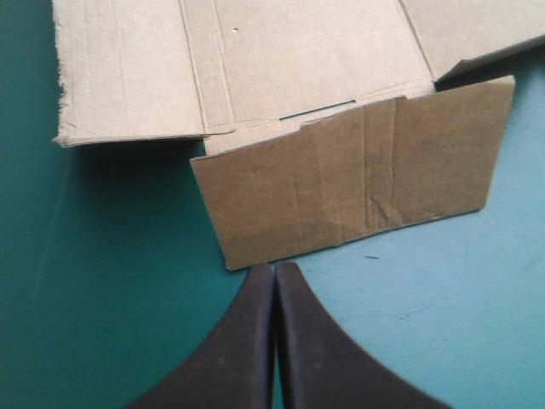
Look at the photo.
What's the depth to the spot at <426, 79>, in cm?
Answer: About 32 cm
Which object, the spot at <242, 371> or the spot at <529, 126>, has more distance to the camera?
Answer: The spot at <529, 126>
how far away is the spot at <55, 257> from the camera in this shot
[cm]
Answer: About 29 cm
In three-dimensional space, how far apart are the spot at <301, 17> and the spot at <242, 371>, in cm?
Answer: About 33 cm
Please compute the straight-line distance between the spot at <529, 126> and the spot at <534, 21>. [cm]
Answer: About 9 cm
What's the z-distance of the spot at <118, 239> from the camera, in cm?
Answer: About 29 cm
